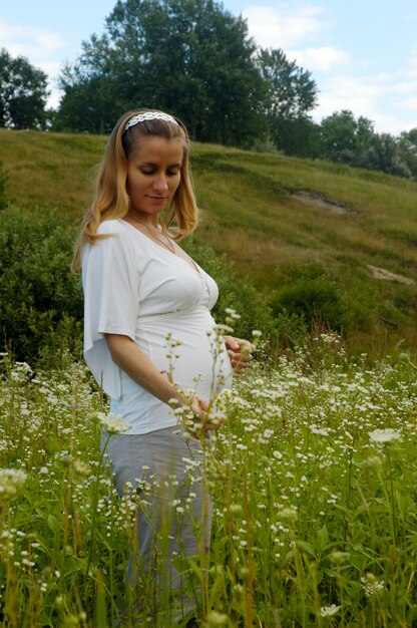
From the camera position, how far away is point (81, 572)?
2.84 m

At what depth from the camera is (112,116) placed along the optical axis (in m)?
59.2

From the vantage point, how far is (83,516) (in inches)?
120

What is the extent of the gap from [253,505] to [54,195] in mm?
24393

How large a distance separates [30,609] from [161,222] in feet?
6.68

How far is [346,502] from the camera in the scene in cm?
304

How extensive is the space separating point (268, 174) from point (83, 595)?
3672 centimetres

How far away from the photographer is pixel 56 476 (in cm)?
385

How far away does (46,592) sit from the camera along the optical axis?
2578mm

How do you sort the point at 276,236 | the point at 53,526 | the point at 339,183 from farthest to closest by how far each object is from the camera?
the point at 339,183 > the point at 276,236 > the point at 53,526

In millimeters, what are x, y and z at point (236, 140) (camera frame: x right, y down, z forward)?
(2390, -14990, 60219)

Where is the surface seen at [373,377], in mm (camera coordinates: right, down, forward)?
(1666, 643, 7020)

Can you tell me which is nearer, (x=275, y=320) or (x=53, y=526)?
(x=53, y=526)

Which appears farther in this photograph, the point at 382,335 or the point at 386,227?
the point at 386,227

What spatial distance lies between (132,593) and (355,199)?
34.7 m

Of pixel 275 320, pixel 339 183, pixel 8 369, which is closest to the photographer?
pixel 8 369

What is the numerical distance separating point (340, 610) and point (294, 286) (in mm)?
14857

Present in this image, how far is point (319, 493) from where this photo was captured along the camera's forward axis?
3.03m

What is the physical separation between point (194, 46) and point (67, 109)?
41.6 ft

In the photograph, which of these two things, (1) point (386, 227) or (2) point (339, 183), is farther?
(2) point (339, 183)

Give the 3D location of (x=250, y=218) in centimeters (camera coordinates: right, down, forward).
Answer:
(173, -399, 2894)

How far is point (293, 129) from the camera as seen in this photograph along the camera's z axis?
76.6 m

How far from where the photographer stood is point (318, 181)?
38.3 m
